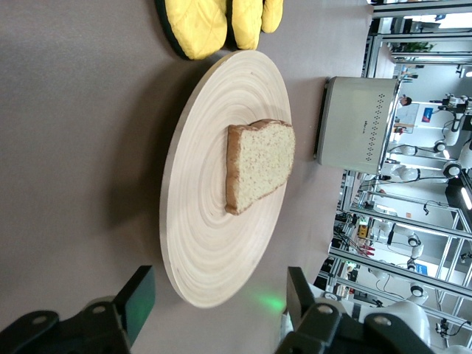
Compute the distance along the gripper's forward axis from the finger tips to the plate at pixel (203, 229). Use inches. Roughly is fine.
7 inches
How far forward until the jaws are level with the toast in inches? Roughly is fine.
9 inches
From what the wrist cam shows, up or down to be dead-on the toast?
up
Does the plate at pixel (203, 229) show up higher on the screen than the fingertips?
yes
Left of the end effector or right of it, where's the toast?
right
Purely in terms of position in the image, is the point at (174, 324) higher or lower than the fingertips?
lower
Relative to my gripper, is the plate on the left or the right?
left
